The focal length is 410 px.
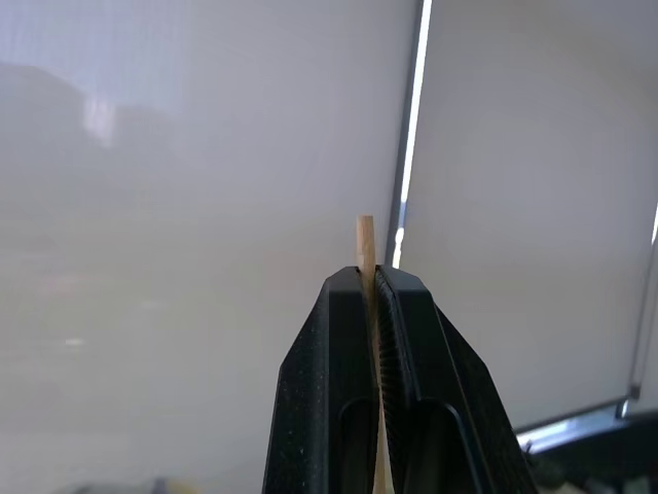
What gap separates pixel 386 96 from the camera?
681mm

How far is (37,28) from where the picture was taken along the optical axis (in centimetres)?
43.4

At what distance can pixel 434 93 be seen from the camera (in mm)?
732

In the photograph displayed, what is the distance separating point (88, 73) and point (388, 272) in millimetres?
514

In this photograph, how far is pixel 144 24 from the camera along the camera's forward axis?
483mm

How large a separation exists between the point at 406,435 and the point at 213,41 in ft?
1.877

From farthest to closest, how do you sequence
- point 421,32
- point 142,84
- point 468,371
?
1. point 421,32
2. point 142,84
3. point 468,371

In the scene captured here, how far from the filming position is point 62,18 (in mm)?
443

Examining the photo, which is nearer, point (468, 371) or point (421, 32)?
point (468, 371)

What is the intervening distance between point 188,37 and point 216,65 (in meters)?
0.045

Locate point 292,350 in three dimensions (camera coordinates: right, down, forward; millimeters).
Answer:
(-6, 18, 70)

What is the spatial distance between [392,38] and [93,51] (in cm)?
44.9

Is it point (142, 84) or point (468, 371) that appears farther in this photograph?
point (142, 84)

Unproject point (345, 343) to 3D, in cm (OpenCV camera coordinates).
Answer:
(0.3, 1.6, 6.7)

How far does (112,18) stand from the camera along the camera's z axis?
0.466m

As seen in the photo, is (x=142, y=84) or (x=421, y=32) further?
(x=421, y=32)

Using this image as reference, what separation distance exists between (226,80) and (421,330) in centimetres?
54.7

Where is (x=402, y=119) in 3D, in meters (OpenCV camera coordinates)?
(0.126, -0.220, 0.703)

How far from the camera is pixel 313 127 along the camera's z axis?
61.6 centimetres

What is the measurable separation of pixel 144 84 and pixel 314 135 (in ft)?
0.790

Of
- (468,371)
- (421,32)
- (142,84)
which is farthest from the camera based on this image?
(421,32)

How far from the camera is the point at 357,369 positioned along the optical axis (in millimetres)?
64

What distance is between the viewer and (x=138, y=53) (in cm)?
48.4
